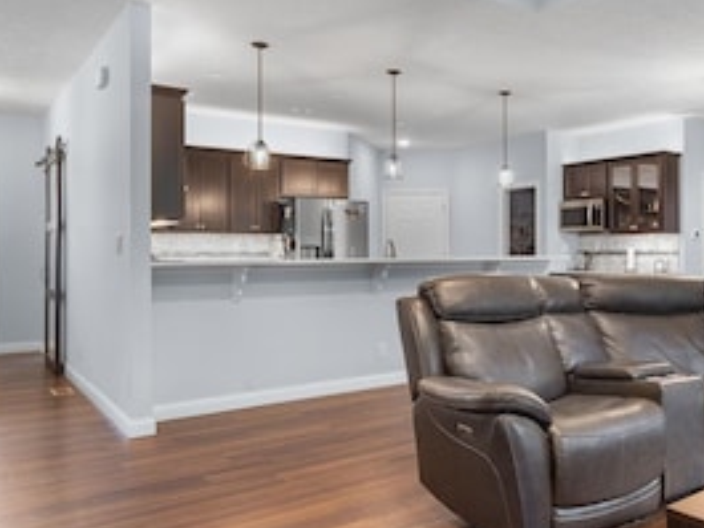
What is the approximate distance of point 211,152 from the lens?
8.48 m

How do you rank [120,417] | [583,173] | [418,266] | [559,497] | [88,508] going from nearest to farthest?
[559,497] < [88,508] < [120,417] < [418,266] < [583,173]

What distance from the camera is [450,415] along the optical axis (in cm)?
271

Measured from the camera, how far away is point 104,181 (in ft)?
17.4

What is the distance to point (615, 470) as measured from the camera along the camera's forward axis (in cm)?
254

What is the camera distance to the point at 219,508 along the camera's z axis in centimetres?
336

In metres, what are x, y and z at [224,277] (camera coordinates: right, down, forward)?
(-0.84, 0.10, 5.31)

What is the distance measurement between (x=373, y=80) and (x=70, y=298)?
330 centimetres

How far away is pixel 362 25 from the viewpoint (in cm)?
492

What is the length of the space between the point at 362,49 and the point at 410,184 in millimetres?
4715

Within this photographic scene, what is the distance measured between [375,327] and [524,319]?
2.69 meters

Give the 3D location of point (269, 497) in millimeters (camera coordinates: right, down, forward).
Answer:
(-344, 1099, 3447)

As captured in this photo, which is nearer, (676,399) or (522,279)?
(676,399)

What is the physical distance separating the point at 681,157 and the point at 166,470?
633 cm

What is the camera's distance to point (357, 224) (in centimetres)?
898

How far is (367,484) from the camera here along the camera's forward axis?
352cm

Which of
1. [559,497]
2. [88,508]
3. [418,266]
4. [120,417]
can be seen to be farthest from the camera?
[418,266]

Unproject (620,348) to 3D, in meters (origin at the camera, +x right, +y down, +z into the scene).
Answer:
(1.42, 0.45, 3.46)

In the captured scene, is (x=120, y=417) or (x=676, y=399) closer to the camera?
(x=676, y=399)

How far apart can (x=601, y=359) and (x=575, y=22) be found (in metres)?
2.48

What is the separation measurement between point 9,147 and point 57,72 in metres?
2.44

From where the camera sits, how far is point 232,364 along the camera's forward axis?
535 centimetres

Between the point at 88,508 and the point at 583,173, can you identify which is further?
the point at 583,173
